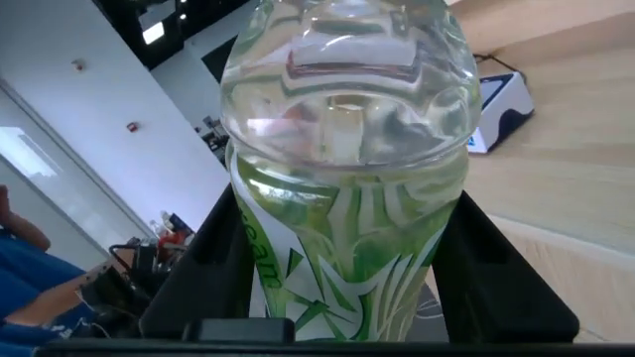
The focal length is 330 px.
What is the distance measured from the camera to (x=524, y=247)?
13.41 inches

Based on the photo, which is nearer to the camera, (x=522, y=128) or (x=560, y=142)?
(x=560, y=142)

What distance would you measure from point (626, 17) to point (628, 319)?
0.51 metres

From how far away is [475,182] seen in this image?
0.44m

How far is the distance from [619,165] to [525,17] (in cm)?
51.1

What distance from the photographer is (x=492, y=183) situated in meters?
0.42

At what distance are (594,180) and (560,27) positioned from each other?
0.48 m

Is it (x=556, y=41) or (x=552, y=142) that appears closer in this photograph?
(x=552, y=142)

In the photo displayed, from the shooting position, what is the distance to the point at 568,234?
0.30 m

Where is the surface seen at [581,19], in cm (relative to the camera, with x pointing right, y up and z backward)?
(50.5, 29.8, -60.2)

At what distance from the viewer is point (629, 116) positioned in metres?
0.36

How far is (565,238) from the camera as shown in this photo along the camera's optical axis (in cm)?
30.0

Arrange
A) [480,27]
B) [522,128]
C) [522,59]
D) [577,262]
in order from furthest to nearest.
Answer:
[480,27] > [522,59] > [522,128] > [577,262]

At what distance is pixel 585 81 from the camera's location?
0.46 metres

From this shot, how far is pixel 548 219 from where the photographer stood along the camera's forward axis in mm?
326

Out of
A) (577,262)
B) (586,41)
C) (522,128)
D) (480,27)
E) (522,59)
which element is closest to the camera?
(577,262)

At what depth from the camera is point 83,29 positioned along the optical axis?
2759mm

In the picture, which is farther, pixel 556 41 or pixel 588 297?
pixel 556 41

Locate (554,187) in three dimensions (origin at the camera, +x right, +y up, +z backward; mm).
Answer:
(266, -12, -354)

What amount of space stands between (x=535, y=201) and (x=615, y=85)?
0.711 feet

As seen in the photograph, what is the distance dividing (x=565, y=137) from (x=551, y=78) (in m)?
0.18

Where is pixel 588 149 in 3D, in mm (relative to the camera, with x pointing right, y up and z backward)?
(313, 32, -363)

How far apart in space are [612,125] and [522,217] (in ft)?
0.52
